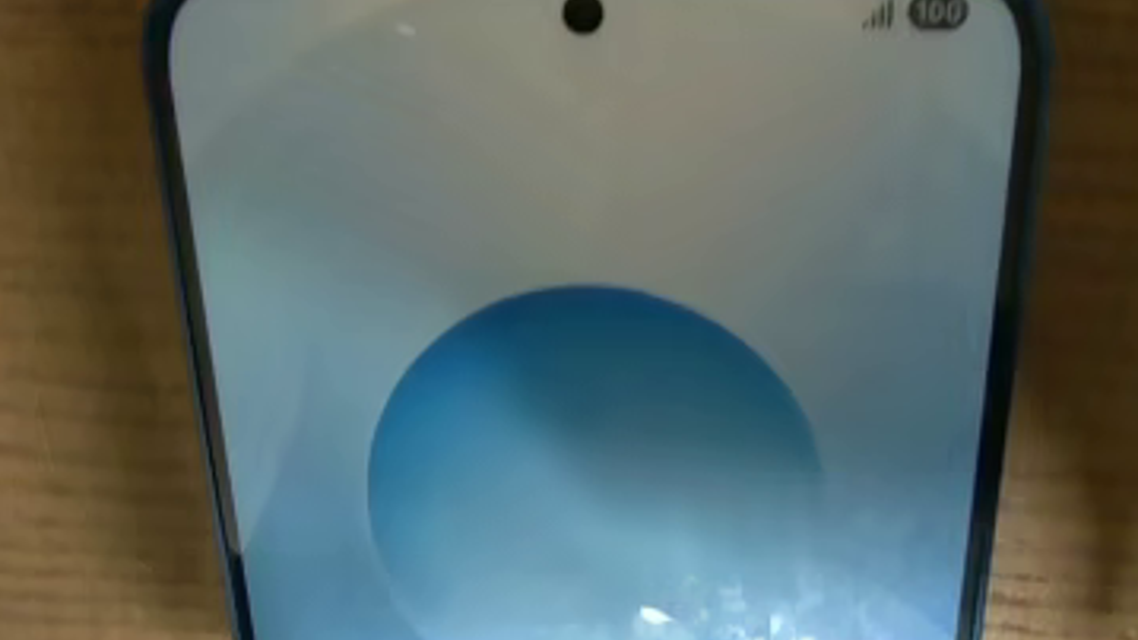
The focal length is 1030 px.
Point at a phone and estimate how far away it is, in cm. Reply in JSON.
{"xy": [597, 191], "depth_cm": 8.9}
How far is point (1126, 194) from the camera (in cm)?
9.5
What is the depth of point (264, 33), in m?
0.085
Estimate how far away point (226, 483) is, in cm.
10.0
